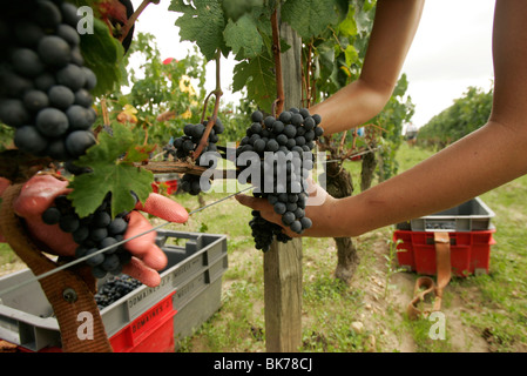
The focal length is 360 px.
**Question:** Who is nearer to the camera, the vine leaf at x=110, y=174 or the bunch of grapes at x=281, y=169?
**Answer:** The vine leaf.

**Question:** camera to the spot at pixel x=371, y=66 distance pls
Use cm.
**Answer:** 62.9 cm.

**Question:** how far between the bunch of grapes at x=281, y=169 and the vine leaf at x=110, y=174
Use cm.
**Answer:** 19.7 cm.

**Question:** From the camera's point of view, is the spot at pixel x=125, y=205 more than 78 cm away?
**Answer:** No.

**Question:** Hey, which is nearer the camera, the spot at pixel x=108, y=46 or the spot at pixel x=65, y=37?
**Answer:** The spot at pixel x=65, y=37.

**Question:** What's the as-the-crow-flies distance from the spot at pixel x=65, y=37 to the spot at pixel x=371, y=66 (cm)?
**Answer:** 50.1 cm.

